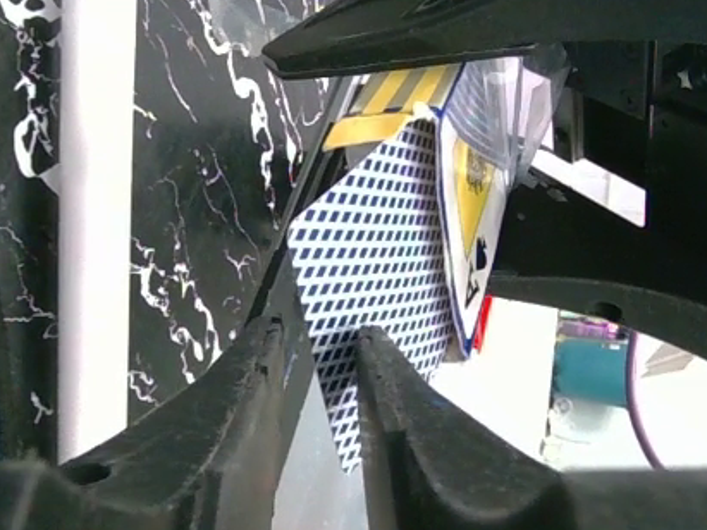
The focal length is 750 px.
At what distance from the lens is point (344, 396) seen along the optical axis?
143 mm

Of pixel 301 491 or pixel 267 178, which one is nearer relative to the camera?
pixel 267 178

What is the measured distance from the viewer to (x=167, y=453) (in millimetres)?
79

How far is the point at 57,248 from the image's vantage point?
27.8 centimetres

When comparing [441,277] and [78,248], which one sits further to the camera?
[78,248]

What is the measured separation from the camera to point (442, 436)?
3.43 inches

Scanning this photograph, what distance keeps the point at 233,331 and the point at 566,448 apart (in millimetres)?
2692

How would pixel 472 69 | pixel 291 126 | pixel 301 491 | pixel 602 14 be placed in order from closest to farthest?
pixel 602 14 → pixel 472 69 → pixel 291 126 → pixel 301 491

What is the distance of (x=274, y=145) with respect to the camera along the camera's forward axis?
1.557 ft

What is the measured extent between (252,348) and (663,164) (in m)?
0.131

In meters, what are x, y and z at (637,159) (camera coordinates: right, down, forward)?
(0.083, -0.031, 0.219)

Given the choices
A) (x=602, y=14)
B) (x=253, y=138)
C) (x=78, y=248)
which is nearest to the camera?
(x=602, y=14)

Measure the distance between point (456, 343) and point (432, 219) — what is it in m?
0.037

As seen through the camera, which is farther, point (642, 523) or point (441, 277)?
point (441, 277)

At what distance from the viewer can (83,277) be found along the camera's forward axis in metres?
0.263

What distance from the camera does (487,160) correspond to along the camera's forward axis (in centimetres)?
20.0

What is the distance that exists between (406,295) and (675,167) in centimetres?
8.8

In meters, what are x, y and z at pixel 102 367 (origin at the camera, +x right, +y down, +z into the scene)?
(-0.093, 0.038, 0.274)

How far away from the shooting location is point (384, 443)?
0.284ft

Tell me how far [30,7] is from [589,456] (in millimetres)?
2949

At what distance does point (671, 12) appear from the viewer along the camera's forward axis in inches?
5.77

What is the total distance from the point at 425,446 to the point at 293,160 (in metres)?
0.440

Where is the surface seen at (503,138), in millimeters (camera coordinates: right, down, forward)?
(41, -35, 207)
